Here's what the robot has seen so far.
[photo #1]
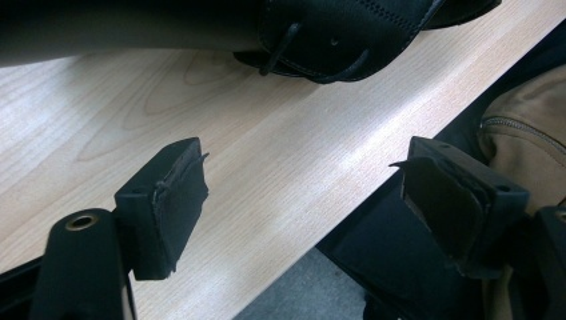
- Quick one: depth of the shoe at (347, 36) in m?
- 0.113 metres.
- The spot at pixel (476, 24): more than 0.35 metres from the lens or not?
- No.
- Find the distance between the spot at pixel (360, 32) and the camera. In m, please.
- 0.112 metres.
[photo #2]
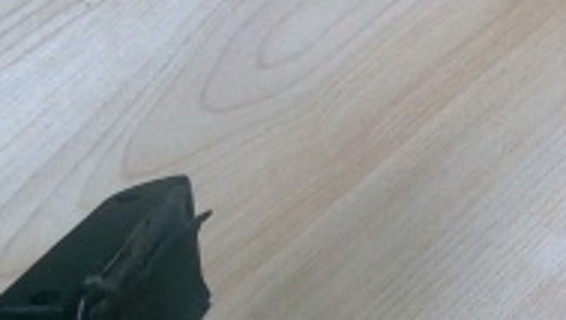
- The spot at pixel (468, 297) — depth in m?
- 0.188 metres.
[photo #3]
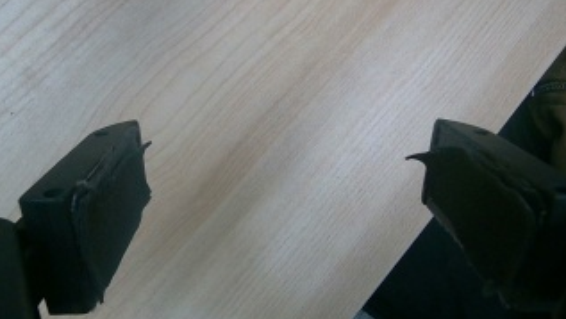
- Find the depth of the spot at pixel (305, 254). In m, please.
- 0.182 metres.
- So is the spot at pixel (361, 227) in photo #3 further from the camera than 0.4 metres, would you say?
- No.
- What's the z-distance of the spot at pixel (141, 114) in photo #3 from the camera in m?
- 0.167 metres.
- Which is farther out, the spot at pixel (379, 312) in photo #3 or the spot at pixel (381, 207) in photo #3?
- The spot at pixel (379, 312) in photo #3.
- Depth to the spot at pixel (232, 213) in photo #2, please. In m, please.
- 0.195 metres.
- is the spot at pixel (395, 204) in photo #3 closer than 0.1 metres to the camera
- No.
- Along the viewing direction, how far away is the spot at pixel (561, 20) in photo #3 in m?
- 0.213 metres.
